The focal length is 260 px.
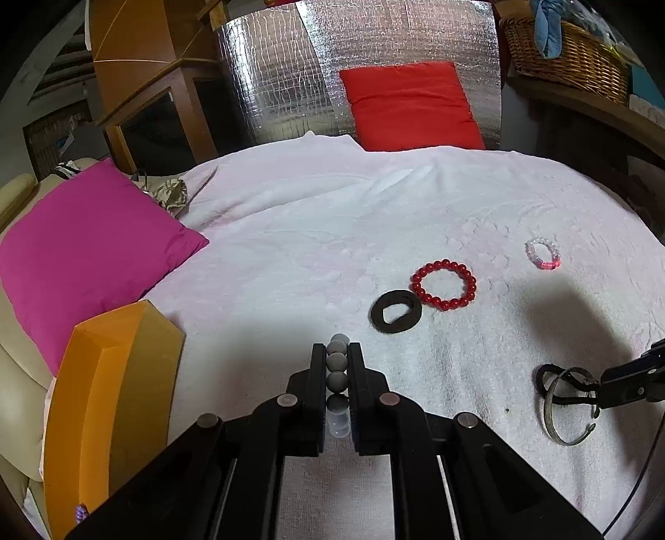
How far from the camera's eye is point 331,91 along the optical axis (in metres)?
0.71

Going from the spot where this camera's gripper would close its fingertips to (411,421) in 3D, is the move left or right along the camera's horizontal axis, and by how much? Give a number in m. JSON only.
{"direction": "right", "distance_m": 0.024}

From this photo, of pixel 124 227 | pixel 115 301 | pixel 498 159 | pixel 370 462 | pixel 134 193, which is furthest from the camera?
pixel 498 159

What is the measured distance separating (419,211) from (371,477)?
0.32 m

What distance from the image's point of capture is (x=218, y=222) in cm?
47.6

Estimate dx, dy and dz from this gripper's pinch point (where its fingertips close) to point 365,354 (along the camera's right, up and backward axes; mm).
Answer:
(27, -21, -70)

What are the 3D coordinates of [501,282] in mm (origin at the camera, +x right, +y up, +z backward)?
(169, 3, -215)

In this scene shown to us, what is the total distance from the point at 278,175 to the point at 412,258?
0.35 meters

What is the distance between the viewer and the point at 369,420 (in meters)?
0.07

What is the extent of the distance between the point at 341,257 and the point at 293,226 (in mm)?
124

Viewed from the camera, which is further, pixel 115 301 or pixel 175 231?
pixel 175 231

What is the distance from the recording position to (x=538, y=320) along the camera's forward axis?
17.5cm

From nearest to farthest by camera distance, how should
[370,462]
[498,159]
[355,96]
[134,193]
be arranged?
[370,462]
[134,193]
[498,159]
[355,96]

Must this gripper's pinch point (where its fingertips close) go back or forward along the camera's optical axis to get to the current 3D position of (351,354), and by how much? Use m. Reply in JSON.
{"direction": "back", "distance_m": 0.021}

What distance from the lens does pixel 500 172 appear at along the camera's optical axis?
0.40 meters

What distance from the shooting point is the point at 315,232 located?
1.132 feet

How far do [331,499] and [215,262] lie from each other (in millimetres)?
336

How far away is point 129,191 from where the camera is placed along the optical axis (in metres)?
0.35

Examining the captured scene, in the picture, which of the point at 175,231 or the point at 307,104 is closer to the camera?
the point at 175,231

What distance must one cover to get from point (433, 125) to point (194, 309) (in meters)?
0.75

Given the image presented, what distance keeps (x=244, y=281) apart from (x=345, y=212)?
0.18 metres

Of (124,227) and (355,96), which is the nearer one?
(124,227)

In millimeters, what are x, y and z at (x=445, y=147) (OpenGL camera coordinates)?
(272, 331, -505)

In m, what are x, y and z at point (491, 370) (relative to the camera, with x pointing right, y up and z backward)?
(0.122, -0.065, -0.161)

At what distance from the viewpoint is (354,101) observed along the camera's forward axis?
2.170 feet

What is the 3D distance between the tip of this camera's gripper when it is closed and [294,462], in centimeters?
9.3

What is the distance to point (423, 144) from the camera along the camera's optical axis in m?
0.61
